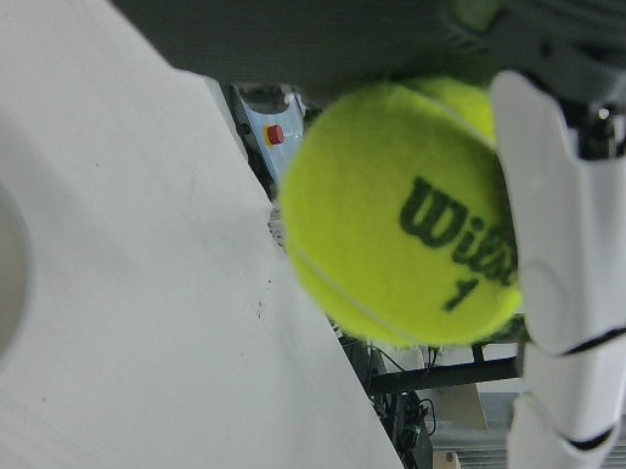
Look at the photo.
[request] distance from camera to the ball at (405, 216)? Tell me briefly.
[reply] Approximately 3.7 in.
